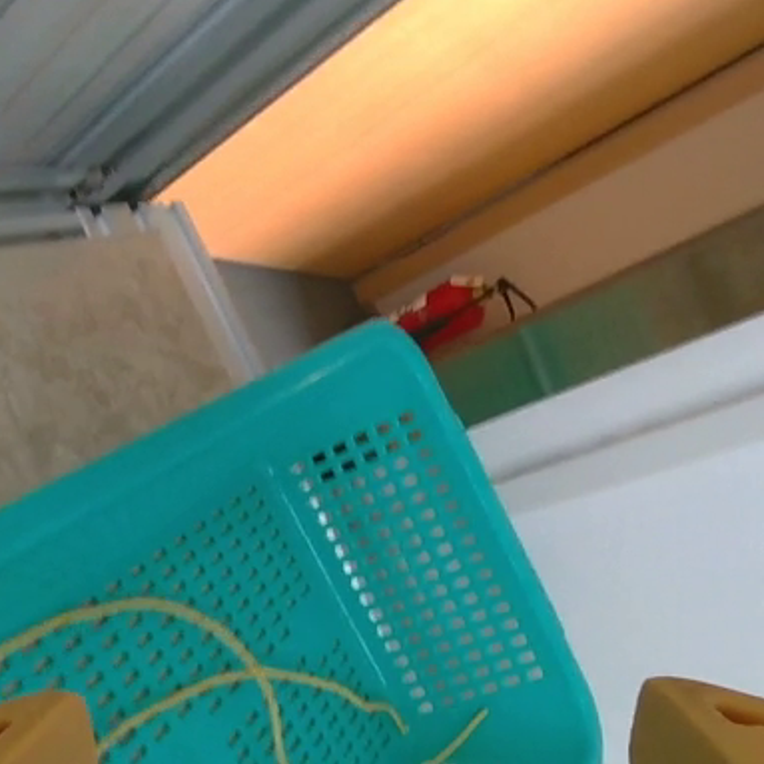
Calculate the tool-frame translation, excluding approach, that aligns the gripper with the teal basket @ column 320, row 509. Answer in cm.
left 1.9 cm, down 15.7 cm
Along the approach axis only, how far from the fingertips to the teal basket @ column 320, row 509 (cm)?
30.6 cm
